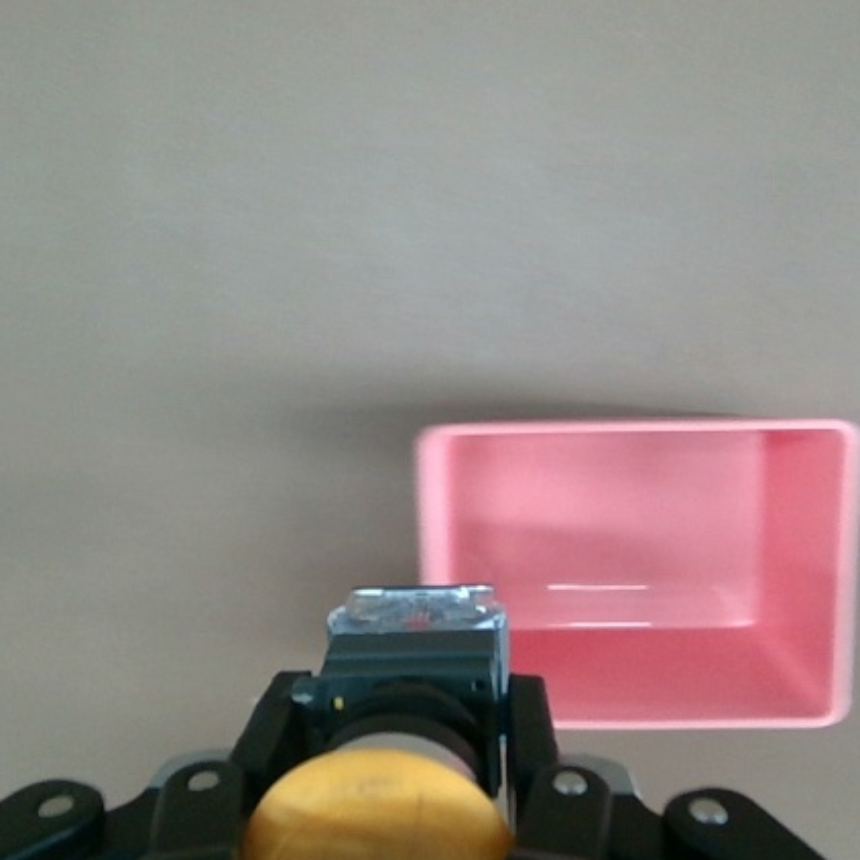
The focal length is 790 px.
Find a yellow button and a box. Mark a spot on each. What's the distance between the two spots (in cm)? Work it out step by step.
Yellow button: at (377, 836), depth: about 10.8 cm
Box: at (623, 688), depth: about 30.4 cm
Difference in the image plane: about 8.5 cm
Depth difference = 30.4 - 10.8 = 19.6 cm
Total distance = sqrt(difference in the image plane^2 + depth difference^2) = sqrt(8.5^2 + 19.6^2) = 21.4 cm
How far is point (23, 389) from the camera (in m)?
0.34
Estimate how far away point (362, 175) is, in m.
0.32
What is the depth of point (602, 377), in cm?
32.8
